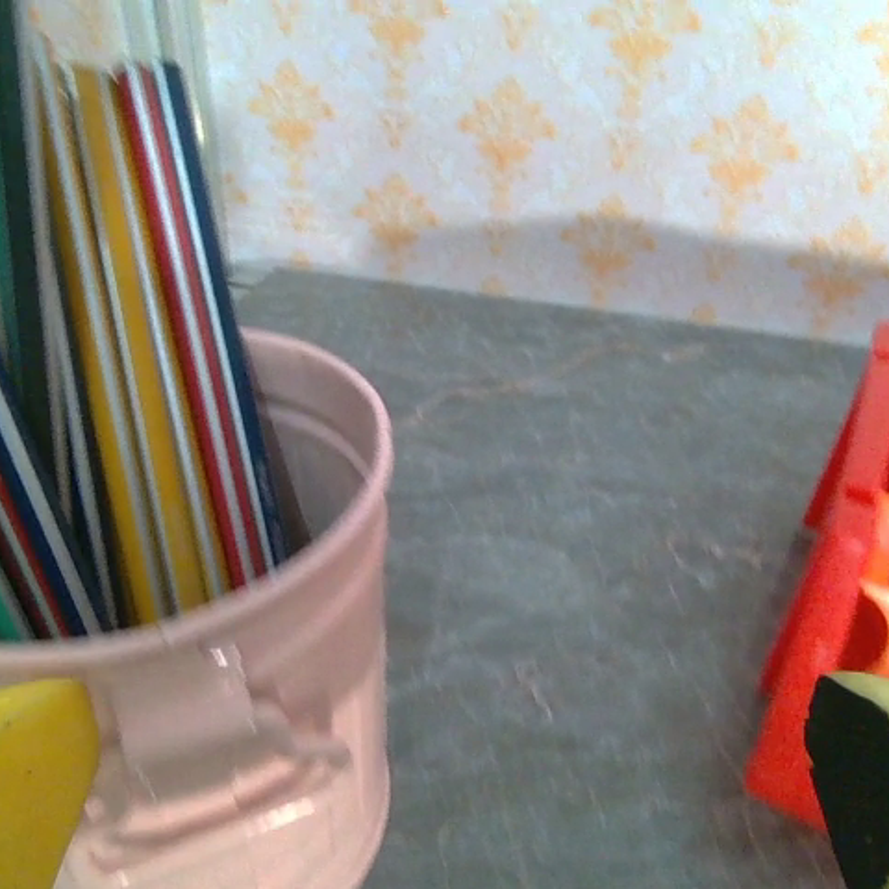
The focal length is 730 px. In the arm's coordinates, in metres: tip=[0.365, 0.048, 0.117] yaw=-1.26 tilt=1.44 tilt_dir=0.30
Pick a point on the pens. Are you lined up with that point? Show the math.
Pens: pixel (128, 334)
Going straight down, the gripper lands: below the picture
Gap right in the picture: about -0.064 m
Gap up in the picture: about 0.074 m
Picture right, in the arm's axes = (cos(yaw), sin(yaw)) = (cos(-1.26), sin(-1.26)) = (0.306, -0.952)
Picture up, in the arm's axes = (-sin(yaw), cos(yaw)) = (0.952, 0.306)
Move = gap right * picture right + gap up * picture up = -0.064 * (0.306, -0.952) + 0.074 * (0.952, 0.306) = (0.051, 0.084) m
Goal = tip + move = (0.365, 0.048) + (0.051, 0.084) = (0.416, 0.132) m
Length of the move = sqrt(0.051^2 + 0.084^2) = 0.098 m
Lined up (within 0.02 m)? 0.098 >= 0.02, so no
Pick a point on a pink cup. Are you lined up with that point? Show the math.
Pink cup: pixel (295, 612)
Going straight down, the gripper lands: below the picture
Gap right in the picture: about -0.022 m
Gap up in the picture: about 0.019 m
Picture right, in the arm's axes = (cos(yaw), sin(yaw)) = (cos(-1.26), sin(-1.26)) = (0.306, -0.952)
Picture up, in the arm's axes = (-sin(yaw), cos(yaw)) = (0.952, 0.306)
Move = gap right * picture right + gap up * picture up = -0.022 * (0.306, -0.952) + 0.019 * (0.952, 0.306) = (0.011, 0.027) m
Goal = tip + move = (0.365, 0.048) + (0.011, 0.027) = (0.376, 0.075) m
Length of the move = sqrt(0.011^2 + 0.027^2) = 0.029 m
Lined up (within 0.02 m)? 0.029 >= 0.02, so no
